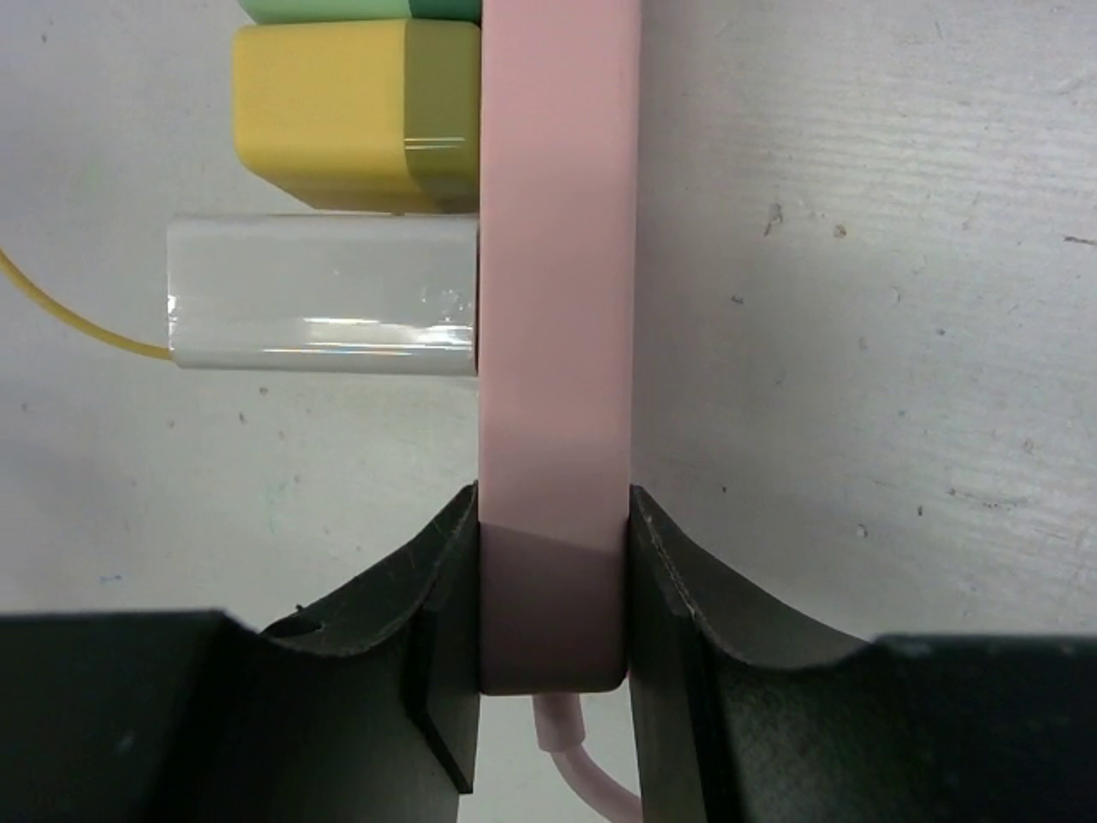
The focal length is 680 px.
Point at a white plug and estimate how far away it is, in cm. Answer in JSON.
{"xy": [317, 318], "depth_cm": 11.2}
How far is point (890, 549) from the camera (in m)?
0.160
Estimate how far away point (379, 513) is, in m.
0.217
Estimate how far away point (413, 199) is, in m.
0.125
